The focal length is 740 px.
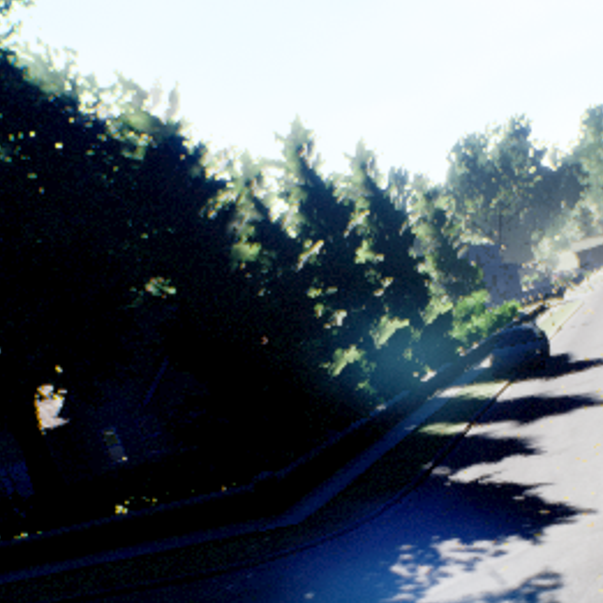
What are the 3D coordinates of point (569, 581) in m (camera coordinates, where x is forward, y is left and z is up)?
(7.99, -3.19, -3.30)

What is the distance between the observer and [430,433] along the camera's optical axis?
2047cm

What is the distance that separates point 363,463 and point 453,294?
59.2 metres

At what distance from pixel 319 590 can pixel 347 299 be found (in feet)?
58.5

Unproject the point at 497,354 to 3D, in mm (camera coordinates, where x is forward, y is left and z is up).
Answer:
(27434, -7504, -2050)

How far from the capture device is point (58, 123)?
21.9 metres

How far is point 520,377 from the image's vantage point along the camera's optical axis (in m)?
26.7

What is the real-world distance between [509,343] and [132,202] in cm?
1504

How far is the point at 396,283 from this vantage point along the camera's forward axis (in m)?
32.7

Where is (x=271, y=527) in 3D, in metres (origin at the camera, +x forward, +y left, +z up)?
(15.28, 0.61, -4.81)

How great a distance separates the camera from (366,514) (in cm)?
1386

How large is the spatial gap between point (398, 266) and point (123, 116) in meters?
15.6

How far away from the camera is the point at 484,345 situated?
127 feet

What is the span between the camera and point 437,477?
15471 mm

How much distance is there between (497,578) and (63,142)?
18.3 meters

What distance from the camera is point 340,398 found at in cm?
2248

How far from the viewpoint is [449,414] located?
74.5ft
